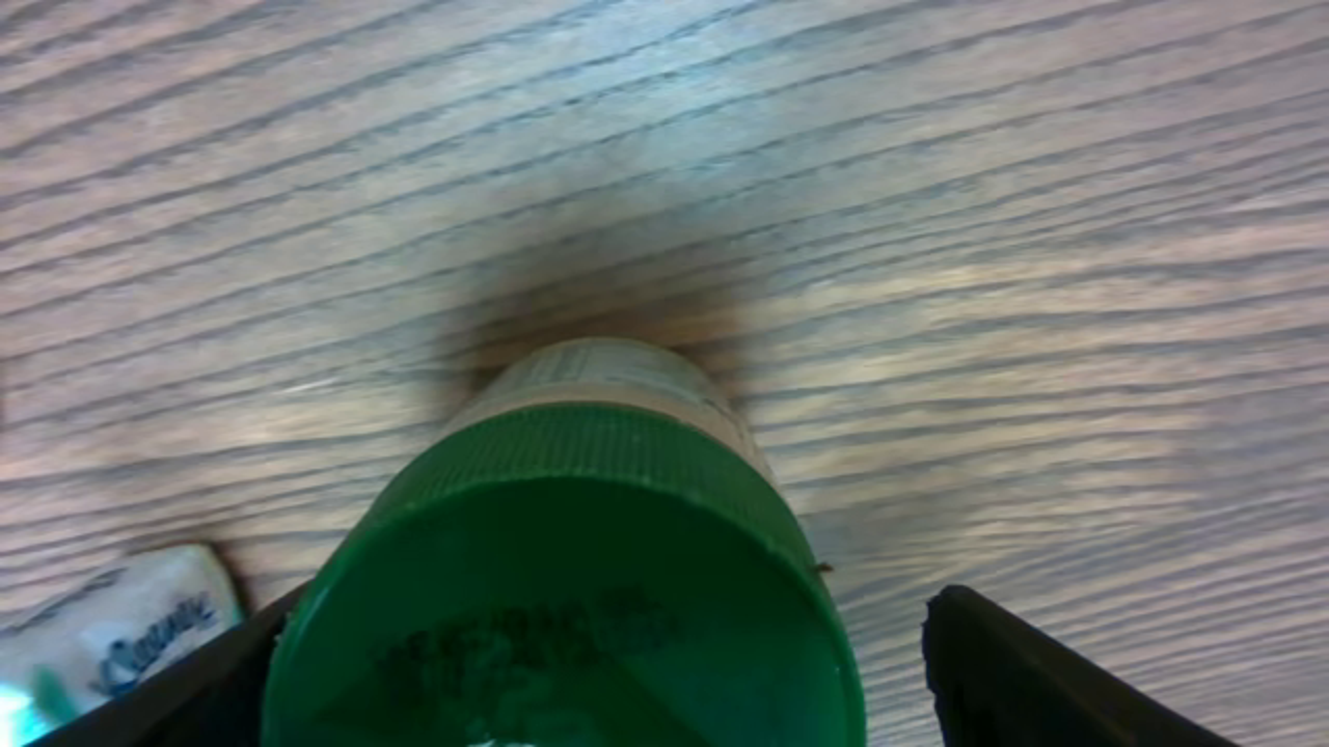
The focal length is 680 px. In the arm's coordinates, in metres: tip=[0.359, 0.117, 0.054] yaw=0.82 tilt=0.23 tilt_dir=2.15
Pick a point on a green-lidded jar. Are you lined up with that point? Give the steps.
Green-lidded jar: at (570, 600)
Spot straight below the gripper: (645, 469)
Gap right in the picture: about -0.009 m
Gap up in the picture: about 0.020 m, ignoring height (the point only appears below the landing spot because of the viewpoint)
Picture right, in the arm's axes = (cos(yaw), sin(yaw)) = (cos(0.82), sin(0.82)) = (0.682, 0.731)
Picture up, in the arm's axes = (-sin(yaw), cos(yaw)) = (-0.731, 0.682)
Move = gap right * picture right + gap up * picture up = -0.009 * (0.682, 0.731) + 0.020 * (-0.731, 0.682) = (-0.021, 0.007) m
New position = tip + move = (0.359, 0.117) + (-0.021, 0.007) = (0.338, 0.124) m
Length of the move = sqrt((-0.021)^2 + 0.007^2) = 0.022 m
Lined up (within 0.02 m)? 0.022 >= 0.02, so no
